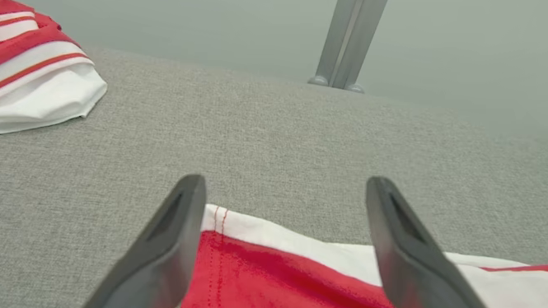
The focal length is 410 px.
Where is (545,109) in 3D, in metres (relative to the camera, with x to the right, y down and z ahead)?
(0.555, -0.091, 0.810)

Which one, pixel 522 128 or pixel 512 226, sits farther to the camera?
pixel 522 128

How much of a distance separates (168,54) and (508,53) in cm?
61.4

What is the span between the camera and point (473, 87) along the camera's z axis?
77.2cm

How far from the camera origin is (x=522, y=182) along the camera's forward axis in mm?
345

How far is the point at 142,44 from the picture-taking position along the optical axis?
0.70 metres

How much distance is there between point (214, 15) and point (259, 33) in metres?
0.08

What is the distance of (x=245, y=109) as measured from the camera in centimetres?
34.9

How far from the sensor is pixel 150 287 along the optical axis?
7.2cm

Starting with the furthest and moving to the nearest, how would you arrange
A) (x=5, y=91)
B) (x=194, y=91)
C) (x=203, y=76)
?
(x=203, y=76) → (x=194, y=91) → (x=5, y=91)

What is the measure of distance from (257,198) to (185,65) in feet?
0.69

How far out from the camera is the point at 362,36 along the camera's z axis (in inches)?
27.84

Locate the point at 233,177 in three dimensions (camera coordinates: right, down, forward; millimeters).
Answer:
(-26, 15, 271)

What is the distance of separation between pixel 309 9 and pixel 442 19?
230 mm

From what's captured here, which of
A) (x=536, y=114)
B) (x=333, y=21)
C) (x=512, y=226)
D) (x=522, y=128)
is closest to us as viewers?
(x=512, y=226)

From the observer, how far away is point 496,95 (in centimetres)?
78.3

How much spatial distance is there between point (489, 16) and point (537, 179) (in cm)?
44.2

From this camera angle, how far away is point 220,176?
270 millimetres

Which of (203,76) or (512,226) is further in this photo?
(203,76)

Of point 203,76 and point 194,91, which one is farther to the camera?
point 203,76

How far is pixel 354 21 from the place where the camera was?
0.69 metres

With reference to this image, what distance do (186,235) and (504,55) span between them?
0.81m

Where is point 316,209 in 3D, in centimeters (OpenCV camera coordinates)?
(2.9, 3.6, 26.4)
